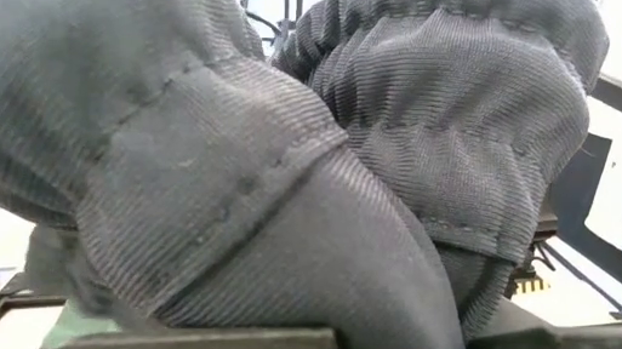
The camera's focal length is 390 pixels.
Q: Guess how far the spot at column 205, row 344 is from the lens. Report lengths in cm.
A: 3.6 centimetres from the camera.
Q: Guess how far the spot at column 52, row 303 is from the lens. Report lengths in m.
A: Roughly 0.710 metres.
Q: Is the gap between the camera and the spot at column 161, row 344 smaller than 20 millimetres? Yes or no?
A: no
